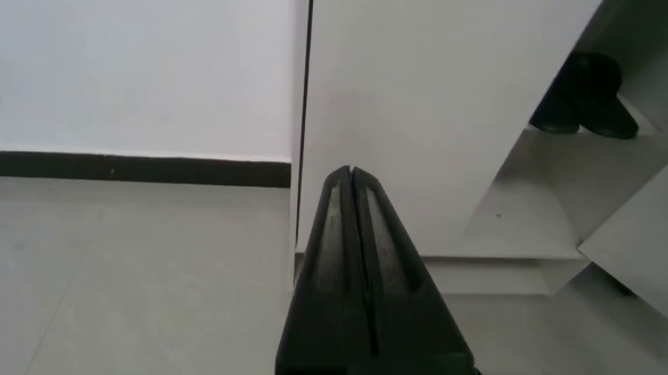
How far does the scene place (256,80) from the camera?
2.336 feet

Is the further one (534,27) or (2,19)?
(2,19)

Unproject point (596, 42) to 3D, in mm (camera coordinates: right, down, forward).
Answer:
(478, -264, 690)

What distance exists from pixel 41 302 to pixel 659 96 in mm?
1094

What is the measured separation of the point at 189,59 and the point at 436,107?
0.481 metres

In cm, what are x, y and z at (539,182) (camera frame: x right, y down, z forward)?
(43.5, -1.1, 79.6)

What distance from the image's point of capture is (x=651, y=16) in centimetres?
59.7

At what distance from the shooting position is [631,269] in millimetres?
616

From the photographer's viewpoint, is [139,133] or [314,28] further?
[139,133]

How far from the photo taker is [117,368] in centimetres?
59.9

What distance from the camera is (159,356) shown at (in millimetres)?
621

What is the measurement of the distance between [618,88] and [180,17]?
0.720 m

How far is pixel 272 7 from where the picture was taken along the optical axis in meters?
0.621

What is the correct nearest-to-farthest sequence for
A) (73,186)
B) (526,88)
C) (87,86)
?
(526,88), (87,86), (73,186)

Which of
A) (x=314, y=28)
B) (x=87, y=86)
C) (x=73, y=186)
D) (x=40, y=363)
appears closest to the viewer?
(x=314, y=28)

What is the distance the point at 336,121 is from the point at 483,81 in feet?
0.533

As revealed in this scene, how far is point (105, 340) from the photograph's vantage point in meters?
0.626

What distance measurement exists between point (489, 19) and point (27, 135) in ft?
2.990

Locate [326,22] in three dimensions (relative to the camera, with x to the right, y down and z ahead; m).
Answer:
(-0.008, -0.151, 0.341)

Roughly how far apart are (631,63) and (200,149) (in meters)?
0.822

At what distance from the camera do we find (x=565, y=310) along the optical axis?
0.782m

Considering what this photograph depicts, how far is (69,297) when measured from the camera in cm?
66.9
